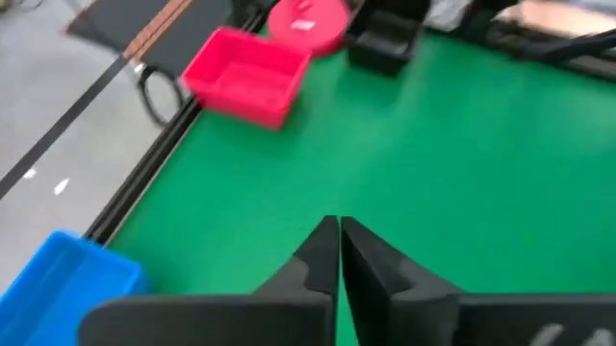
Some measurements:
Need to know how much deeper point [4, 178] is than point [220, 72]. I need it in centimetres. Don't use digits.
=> Eighty-five centimetres.
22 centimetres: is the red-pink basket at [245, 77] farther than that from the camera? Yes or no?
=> Yes.
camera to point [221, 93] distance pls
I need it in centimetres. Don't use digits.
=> Forty-three centimetres.
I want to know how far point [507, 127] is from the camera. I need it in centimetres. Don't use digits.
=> Forty-eight centimetres.
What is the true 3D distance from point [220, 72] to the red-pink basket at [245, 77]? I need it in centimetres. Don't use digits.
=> Four centimetres.
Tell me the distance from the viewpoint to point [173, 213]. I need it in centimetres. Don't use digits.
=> Forty-two centimetres.
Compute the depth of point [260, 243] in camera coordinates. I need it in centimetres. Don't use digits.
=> Forty centimetres.
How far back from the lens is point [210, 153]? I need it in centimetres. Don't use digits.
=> Forty-six centimetres.
